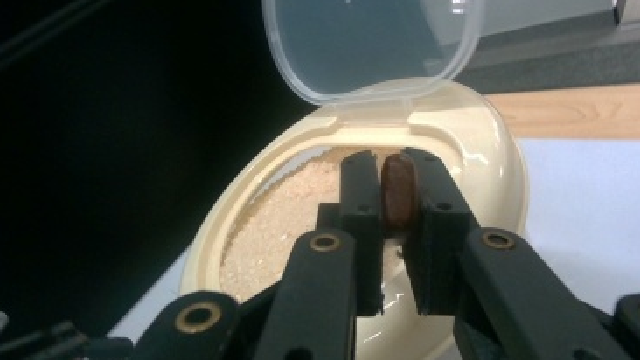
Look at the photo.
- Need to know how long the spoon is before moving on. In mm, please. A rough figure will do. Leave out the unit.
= 21
